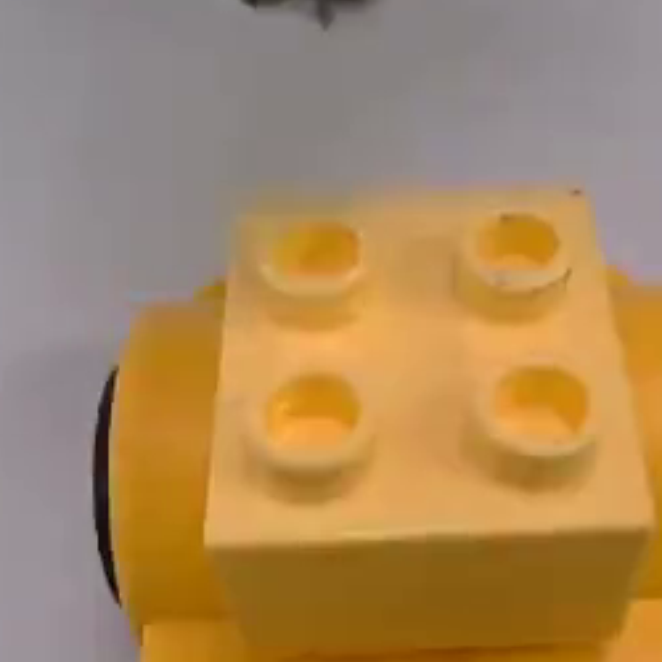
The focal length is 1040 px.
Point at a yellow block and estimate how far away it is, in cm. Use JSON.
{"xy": [430, 483], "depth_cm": 7.6}
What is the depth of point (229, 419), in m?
0.080
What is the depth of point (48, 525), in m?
0.120
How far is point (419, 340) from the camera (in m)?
0.084
